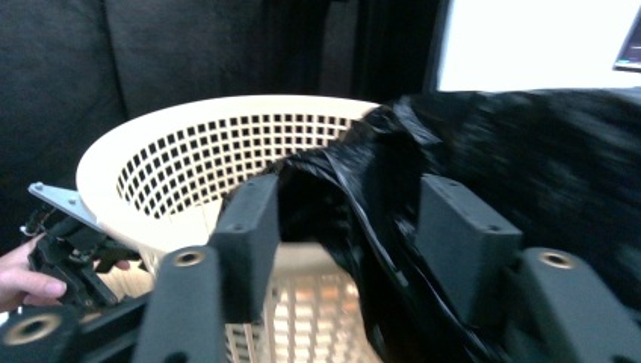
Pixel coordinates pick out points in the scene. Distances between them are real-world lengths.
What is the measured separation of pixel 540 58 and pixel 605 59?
0.23 m

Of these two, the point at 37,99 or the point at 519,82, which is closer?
the point at 37,99

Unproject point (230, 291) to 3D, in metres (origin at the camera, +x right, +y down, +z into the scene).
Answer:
(-0.021, 0.026, 0.078)

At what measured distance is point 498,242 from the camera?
0.07m

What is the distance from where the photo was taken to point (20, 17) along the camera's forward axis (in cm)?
84.6

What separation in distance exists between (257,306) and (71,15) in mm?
1187

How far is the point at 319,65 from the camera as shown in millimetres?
1509

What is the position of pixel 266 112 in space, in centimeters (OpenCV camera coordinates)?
(-5.6, -7.2, 34.6)

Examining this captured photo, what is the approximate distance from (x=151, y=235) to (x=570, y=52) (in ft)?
5.93

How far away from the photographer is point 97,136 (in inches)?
42.00

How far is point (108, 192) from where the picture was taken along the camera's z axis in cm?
18.4

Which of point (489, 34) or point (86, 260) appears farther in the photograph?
point (489, 34)

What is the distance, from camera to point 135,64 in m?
1.07

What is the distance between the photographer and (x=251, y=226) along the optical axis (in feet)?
0.25

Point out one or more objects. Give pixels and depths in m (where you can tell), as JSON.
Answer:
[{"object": "bag", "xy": [529, 165]}, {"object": "basket", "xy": [188, 159], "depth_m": 0.308}]

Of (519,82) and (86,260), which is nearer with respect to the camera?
(86,260)

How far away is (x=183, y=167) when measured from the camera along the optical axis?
29.7 cm

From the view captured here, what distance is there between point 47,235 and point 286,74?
48.05 inches
